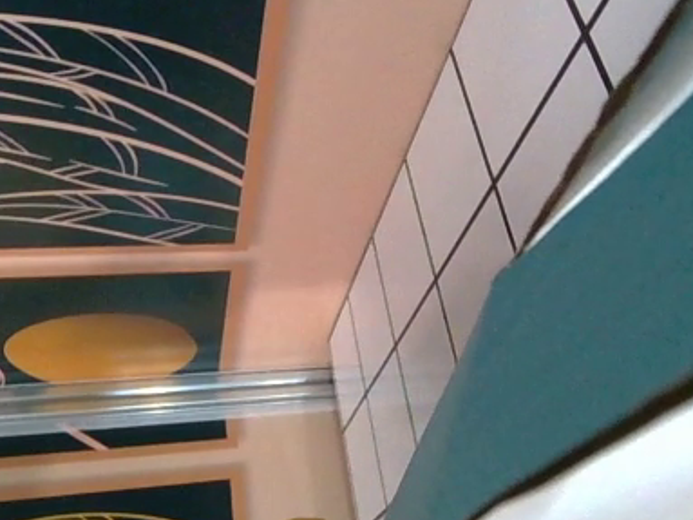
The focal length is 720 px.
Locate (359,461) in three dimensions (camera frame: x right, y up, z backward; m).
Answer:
(0.012, -0.187, -0.658)

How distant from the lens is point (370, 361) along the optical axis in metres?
0.608

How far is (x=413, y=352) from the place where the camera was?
0.505m

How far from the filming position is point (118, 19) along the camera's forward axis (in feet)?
1.222

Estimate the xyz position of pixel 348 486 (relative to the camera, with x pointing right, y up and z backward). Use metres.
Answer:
(0.002, -0.248, -0.774)

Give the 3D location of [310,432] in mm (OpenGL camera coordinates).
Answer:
(-41, -196, -805)

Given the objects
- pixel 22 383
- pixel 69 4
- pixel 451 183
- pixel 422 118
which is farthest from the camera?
pixel 22 383

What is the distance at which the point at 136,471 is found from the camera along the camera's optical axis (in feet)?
2.451

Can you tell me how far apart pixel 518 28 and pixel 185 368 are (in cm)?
54.3

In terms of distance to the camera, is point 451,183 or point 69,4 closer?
point 69,4

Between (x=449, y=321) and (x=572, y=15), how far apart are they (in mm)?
198

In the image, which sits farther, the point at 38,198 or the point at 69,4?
the point at 38,198

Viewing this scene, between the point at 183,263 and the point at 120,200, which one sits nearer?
the point at 120,200

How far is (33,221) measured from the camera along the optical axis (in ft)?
1.662

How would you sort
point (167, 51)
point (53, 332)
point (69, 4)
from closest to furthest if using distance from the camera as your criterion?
point (69, 4) → point (167, 51) → point (53, 332)

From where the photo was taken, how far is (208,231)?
0.551m

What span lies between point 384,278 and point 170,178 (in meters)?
0.182

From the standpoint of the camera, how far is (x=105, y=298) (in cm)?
61.2

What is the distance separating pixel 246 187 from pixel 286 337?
0.263m

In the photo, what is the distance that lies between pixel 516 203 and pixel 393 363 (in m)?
0.227

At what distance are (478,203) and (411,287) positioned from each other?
123mm

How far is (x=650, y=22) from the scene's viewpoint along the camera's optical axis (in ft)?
0.834

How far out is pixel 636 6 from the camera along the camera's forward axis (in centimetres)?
26.2
